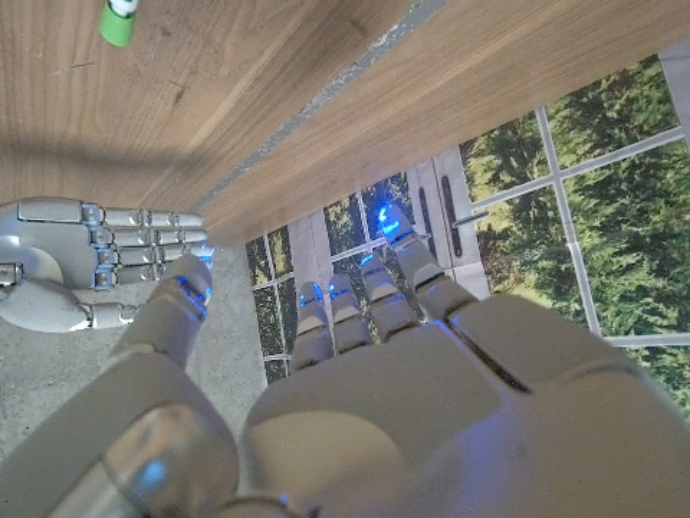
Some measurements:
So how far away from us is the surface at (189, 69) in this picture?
278 mm
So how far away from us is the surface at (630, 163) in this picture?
369 mm
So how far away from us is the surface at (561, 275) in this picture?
415 mm
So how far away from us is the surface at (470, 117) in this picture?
432 mm
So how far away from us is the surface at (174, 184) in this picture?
495 mm
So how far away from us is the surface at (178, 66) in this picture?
274 mm
